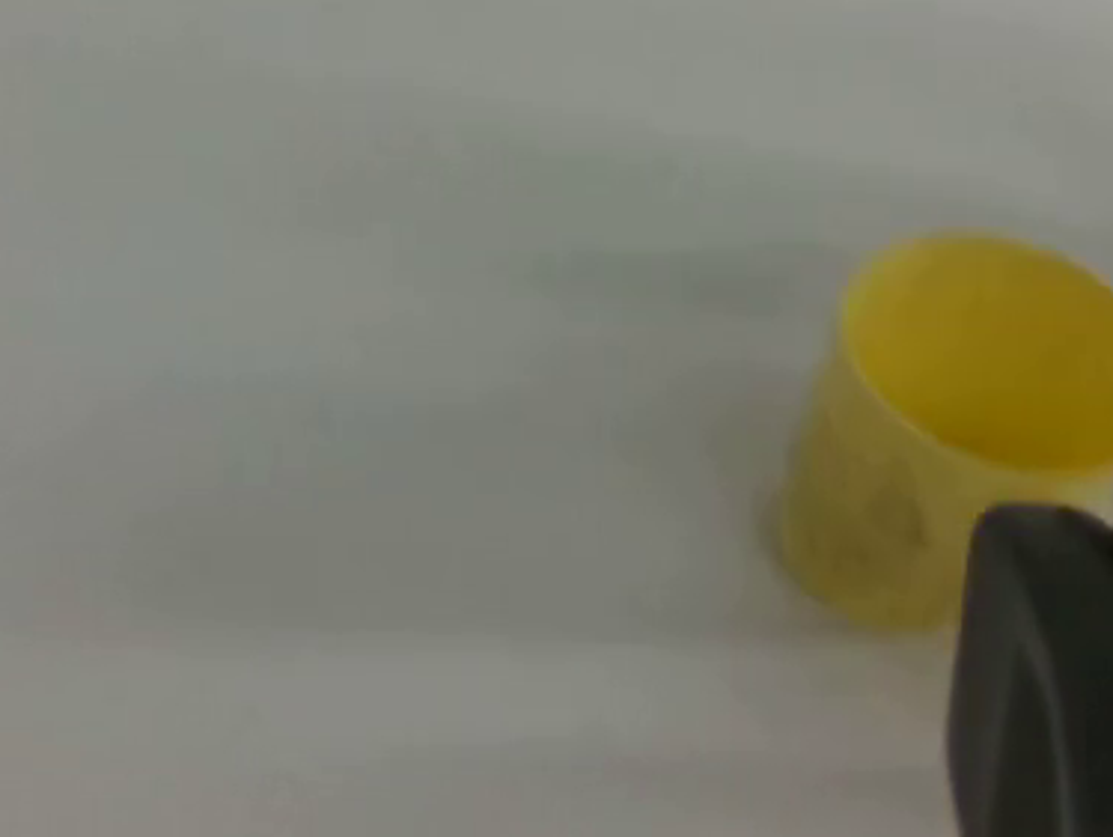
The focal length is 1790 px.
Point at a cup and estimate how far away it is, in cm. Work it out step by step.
Pixel: (992, 376)
Edges: (783, 553), (1096, 279)
Span in the image = √((1096 − 783)² + (553 − 279)²) = 416 px
Physical span ≈ 10.6 cm
Depth = focal length × physical span ÷ span in the image = 1790 × 10.6 ÷ 416 = 45.6 cm
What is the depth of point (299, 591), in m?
0.460
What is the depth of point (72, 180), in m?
0.564
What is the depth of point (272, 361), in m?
0.518
